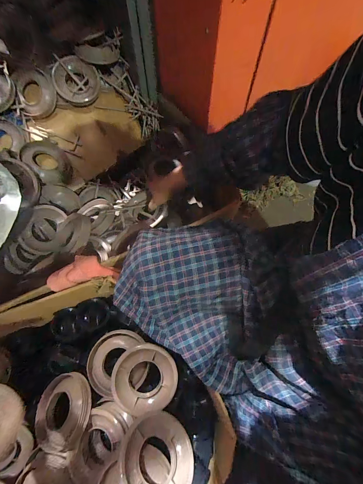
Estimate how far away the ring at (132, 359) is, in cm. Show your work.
Edge pixels: (144, 343), (144, 414)
True size: about 14.1 cm
Size in pixels = 414 - 343 = 71 px
Focal length: about 220 px
Depth = focal length * true size / size in pixels = 220 * 14.1 / 71 = 43.7 cm
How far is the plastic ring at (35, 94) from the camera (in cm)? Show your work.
Edge pixels: (29, 69), (44, 118)
True size: about 14.6 cm
Size in pixels = sqrt((44 - 29)^2 + (118 - 69)^2) = 51 px
Depth = focal length * true size / size in pixels = 220 * 14.6 / 51 = 63.0 cm
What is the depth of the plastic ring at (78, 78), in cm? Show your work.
Edge pixels: (75, 55), (75, 106)
True size: about 14.6 cm
Size in pixels = 106 - 55 = 51 px
Depth = focal length * true size / size in pixels = 220 * 14.6 / 51 = 63.0 cm
